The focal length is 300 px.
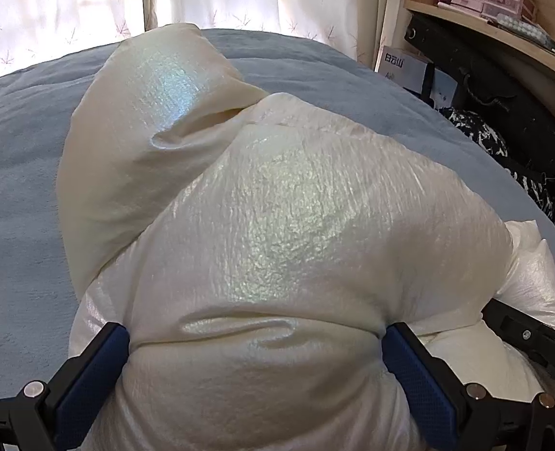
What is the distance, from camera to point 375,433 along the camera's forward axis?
7.8 cm

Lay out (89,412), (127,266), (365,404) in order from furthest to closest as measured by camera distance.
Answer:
(127,266), (365,404), (89,412)

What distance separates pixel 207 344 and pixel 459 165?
1.181ft

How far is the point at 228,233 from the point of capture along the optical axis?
102 mm

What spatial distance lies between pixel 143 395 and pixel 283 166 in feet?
0.32

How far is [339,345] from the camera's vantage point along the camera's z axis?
91 mm

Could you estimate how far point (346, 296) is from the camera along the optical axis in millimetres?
97

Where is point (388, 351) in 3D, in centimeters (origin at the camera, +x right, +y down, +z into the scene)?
(4.2, 4.6, 10.0)

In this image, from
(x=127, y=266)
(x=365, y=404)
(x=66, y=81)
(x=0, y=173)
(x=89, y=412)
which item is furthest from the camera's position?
(x=66, y=81)

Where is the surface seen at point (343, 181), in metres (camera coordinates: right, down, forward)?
(0.026, -0.017, 0.113)

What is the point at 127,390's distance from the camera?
8.0 centimetres

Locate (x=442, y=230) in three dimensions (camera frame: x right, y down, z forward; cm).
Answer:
(7.0, 0.1, 11.4)

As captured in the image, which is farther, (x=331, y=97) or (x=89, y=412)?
(x=331, y=97)

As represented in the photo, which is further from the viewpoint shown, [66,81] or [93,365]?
[66,81]

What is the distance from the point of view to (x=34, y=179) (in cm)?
20.7

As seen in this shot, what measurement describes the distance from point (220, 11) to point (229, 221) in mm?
1059

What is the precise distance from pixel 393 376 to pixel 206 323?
0.229 feet

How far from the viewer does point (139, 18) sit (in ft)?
2.53

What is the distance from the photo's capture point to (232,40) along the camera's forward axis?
67.6cm

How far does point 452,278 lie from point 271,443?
9.9 centimetres

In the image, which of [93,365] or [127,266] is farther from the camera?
[127,266]

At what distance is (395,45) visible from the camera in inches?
38.17

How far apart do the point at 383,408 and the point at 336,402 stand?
0.02 meters
